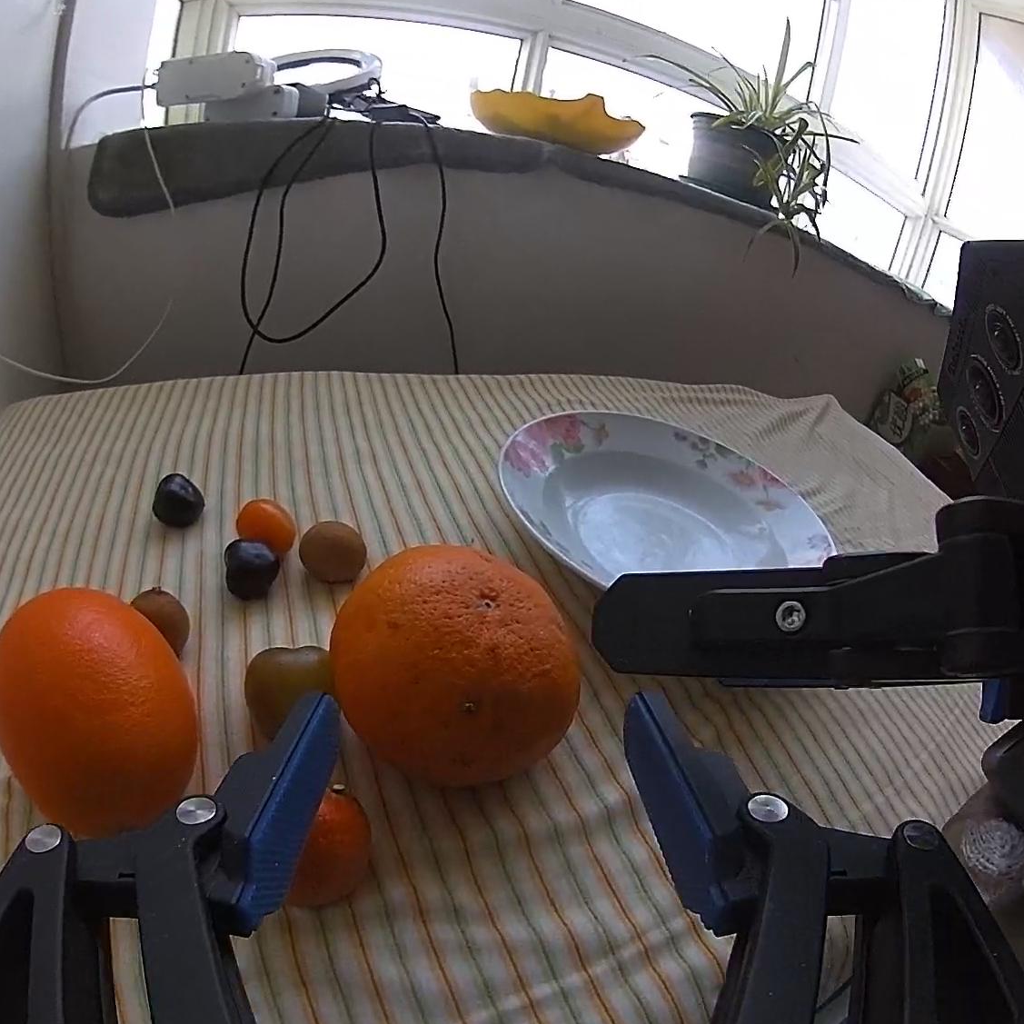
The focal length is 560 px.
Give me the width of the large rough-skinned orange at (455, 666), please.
roughly 6.8 cm
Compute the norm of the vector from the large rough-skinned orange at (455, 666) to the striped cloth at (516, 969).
Around 8.8 cm, point to point.
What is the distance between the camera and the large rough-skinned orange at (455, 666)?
Roughly 13.8 cm from the viewpoint.
